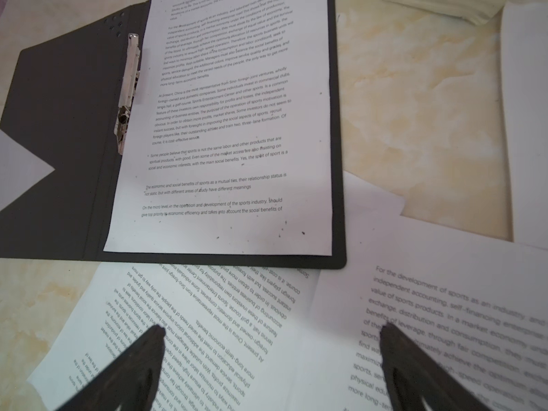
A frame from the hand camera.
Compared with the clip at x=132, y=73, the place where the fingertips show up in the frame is lower.
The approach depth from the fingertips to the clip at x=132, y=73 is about 212 mm.
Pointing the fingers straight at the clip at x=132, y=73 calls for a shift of 140 mm left and 95 mm up.
